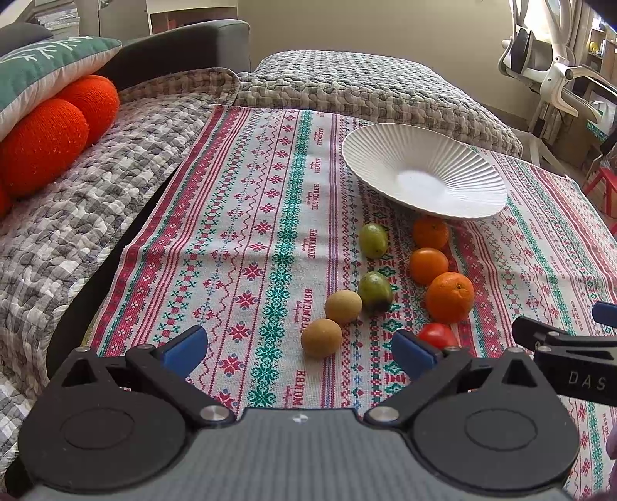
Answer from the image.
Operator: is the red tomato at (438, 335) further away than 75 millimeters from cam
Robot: yes
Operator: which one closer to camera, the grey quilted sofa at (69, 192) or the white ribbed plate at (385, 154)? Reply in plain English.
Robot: Between the grey quilted sofa at (69, 192) and the white ribbed plate at (385, 154), the one that comes first in depth is the grey quilted sofa.
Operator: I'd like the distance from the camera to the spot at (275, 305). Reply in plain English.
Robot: The spot at (275, 305) appears at a camera distance of 224 millimeters.
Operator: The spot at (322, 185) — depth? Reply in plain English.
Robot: In this image, the depth of the spot at (322, 185) is roughly 318 millimeters.
